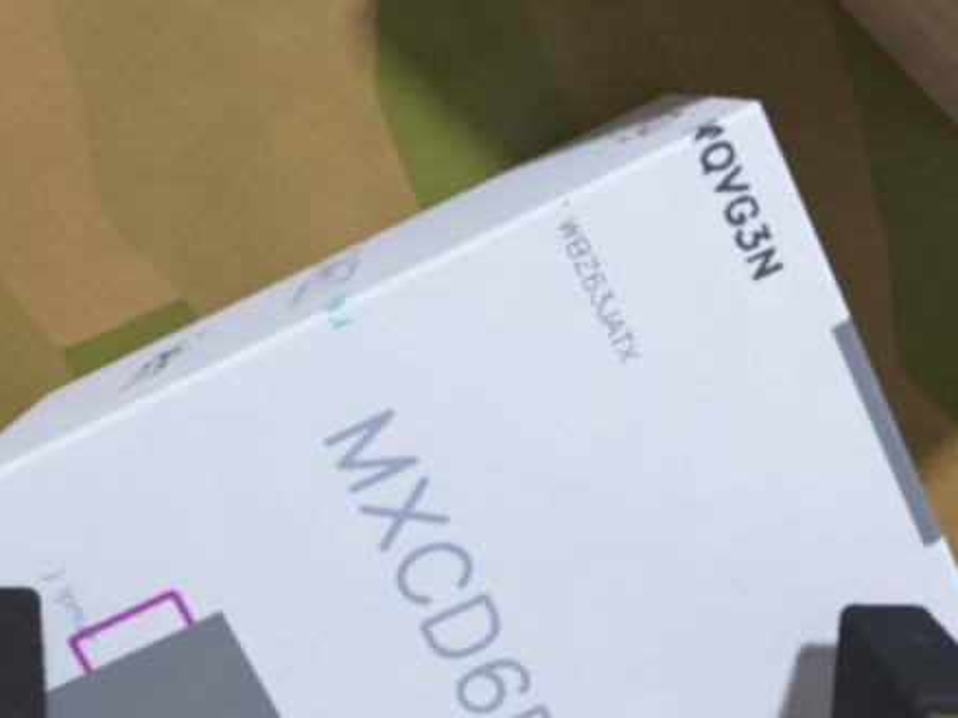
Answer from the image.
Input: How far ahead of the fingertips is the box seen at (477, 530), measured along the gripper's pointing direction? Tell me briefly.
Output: About 7mm, forward only.
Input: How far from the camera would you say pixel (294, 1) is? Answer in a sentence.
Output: Pixel (294, 1) sits about 165mm away.
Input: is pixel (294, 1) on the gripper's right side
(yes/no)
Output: no
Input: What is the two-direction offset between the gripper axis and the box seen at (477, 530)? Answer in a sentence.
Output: Move 4mm right and 14mm up to align with the box seen at (477, 530).
